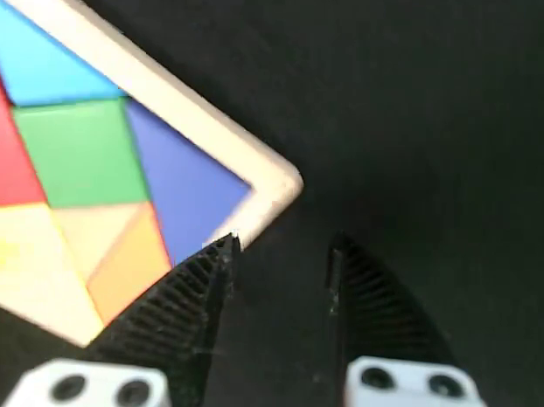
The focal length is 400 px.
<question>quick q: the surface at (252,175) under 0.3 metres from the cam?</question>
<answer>yes</answer>
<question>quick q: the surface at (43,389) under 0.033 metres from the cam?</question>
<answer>no</answer>
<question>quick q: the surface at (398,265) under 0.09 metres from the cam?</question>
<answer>no</answer>
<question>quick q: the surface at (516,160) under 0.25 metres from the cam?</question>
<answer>yes</answer>
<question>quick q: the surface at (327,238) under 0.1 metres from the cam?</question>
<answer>no</answer>
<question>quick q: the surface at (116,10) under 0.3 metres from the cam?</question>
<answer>yes</answer>
